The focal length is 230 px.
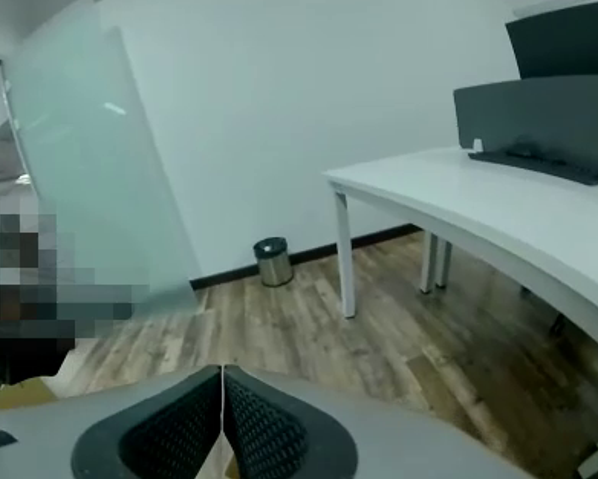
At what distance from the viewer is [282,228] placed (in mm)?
1779

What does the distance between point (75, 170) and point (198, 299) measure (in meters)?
1.331

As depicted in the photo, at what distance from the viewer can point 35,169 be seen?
3.131 ft

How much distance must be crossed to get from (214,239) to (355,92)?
149.3cm

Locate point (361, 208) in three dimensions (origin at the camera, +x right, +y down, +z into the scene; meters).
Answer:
(0.498, -0.239, 1.886)

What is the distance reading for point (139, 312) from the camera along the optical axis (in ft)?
4.774

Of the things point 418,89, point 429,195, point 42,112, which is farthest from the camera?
point 418,89

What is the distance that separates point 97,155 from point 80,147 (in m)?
0.150

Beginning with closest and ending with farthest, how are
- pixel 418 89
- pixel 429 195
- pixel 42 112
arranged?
pixel 429 195
pixel 42 112
pixel 418 89

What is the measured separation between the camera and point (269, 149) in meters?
1.560

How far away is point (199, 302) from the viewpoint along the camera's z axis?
1600 millimetres

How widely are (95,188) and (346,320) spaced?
5.868 ft

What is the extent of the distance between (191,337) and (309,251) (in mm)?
1095

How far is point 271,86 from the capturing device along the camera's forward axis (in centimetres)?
142.1

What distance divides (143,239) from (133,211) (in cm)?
20.2

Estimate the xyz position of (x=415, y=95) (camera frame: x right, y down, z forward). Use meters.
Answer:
(0.942, -1.081, 1.656)

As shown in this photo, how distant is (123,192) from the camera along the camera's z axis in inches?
47.80

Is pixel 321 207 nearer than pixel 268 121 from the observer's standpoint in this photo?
No

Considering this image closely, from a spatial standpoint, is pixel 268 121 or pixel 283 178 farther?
pixel 283 178

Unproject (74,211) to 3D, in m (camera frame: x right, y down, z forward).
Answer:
(-1.551, -0.225, 1.134)

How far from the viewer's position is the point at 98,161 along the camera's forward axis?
1.114 metres

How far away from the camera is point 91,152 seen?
1.080 m

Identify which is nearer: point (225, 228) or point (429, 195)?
point (429, 195)
